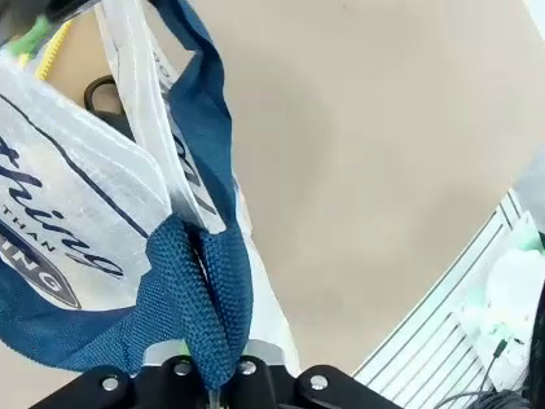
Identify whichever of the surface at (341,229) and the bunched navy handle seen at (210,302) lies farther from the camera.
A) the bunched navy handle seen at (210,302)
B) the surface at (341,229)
B
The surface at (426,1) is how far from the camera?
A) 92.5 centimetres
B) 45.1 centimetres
B
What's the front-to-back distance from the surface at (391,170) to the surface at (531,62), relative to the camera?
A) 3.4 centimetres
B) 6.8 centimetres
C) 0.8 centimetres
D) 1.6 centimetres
B
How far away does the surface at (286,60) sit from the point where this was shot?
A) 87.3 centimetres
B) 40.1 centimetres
B
